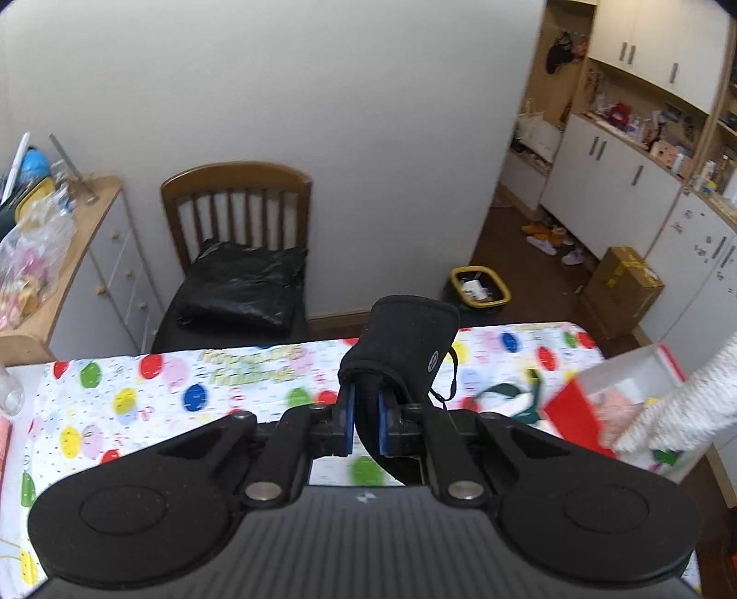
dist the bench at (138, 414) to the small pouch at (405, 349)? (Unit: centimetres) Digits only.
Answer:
42.1
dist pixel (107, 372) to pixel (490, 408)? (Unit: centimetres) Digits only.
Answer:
58.0
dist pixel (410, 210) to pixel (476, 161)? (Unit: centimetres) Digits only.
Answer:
30.7
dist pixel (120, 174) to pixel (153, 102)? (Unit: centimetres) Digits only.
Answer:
24.1
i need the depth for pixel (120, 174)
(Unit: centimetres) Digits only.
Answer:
76.7
